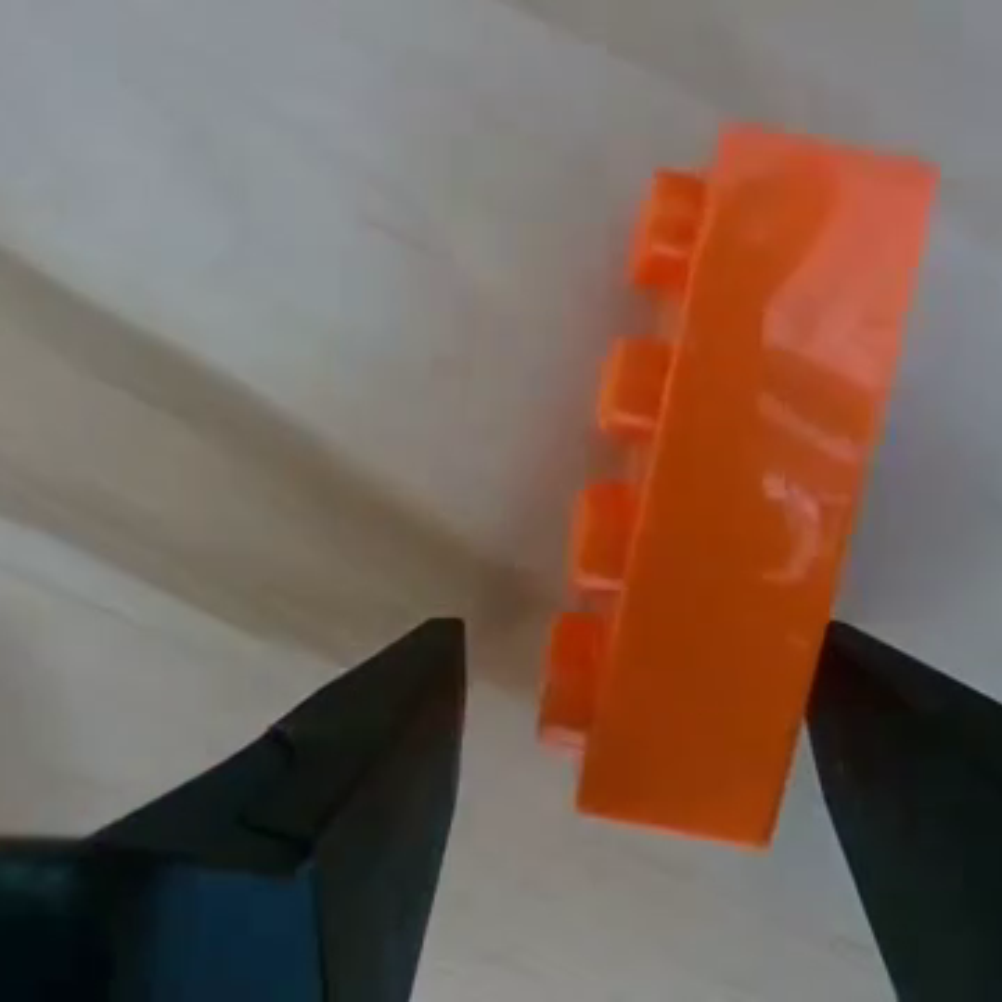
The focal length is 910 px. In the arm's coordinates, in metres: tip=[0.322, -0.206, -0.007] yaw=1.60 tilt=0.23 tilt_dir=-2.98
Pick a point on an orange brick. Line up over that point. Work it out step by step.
Orange brick: pixel (744, 488)
Where the gripper would land: (652, 667)
Offset right in the picture: about 0.008 m
Offset up in the picture: about 0.024 m
Picture right, in the arm's axes = (cos(yaw), sin(yaw)) = (cos(1.60), sin(1.60)) = (-0.029, 1.000)
Picture up, in the arm's axes = (-sin(yaw), cos(yaw)) = (-1.000, -0.029)
Move = offset right * picture right + offset up * picture up = 0.008 * (-0.029, 1.000) + 0.024 * (-1.000, -0.029) = (-0.024, 0.007) m
Goal = tip + move = (0.322, -0.206) + (-0.024, 0.007) = (0.298, -0.199) m
Length of the move = sqrt((-0.024)^2 + 0.007^2) = 0.025 m
Lined up before moving (within 0.02 m)? 0.025 >= 0.02, so no
